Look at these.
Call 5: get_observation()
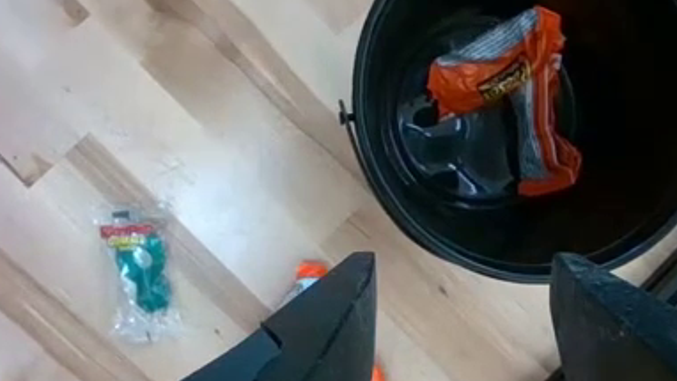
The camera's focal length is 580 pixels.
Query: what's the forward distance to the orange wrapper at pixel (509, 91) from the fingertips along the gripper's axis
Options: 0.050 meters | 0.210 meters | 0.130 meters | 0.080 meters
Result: 0.210 meters
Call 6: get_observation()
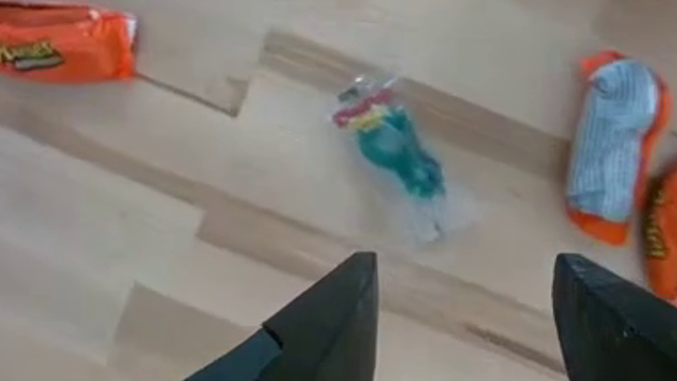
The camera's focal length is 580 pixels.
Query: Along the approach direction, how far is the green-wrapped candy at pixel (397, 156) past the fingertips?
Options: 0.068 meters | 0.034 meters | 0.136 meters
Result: 0.136 meters
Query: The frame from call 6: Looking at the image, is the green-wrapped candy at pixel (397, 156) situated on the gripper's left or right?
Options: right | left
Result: left
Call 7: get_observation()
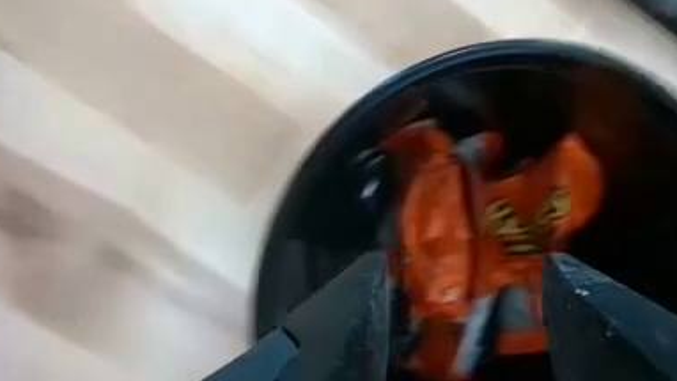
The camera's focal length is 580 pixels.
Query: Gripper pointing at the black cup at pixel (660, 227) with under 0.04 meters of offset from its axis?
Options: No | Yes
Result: No
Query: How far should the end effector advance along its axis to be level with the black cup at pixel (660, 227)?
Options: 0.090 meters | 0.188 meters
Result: 0.090 meters
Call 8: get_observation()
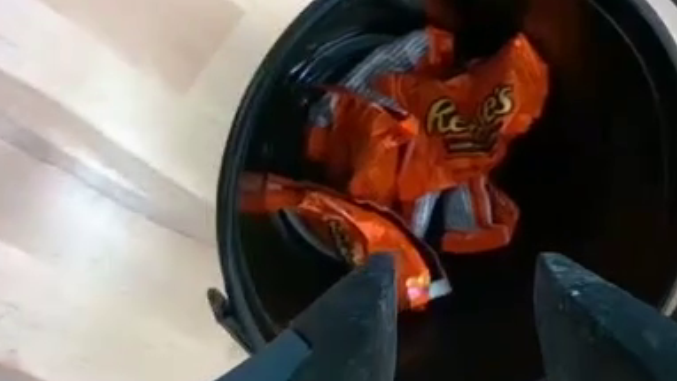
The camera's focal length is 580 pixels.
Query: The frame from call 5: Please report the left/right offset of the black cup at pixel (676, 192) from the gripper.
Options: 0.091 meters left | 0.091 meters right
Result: 0.091 meters right
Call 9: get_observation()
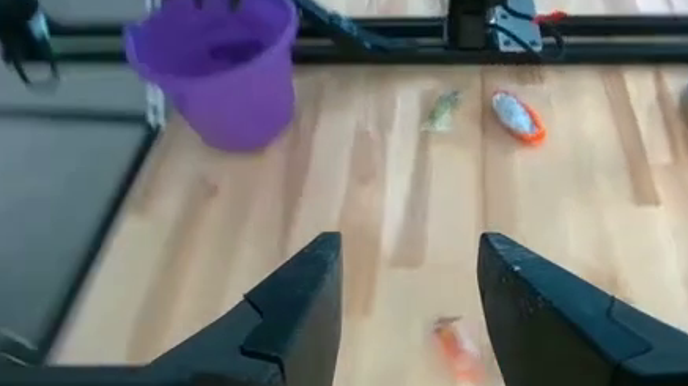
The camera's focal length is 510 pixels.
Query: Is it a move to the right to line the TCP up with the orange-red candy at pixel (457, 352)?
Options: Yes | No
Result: Yes
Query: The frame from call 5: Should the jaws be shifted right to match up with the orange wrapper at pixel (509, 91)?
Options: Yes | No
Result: Yes
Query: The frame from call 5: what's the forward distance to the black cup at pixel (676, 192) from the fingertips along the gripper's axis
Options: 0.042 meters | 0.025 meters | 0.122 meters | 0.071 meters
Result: 0.122 meters
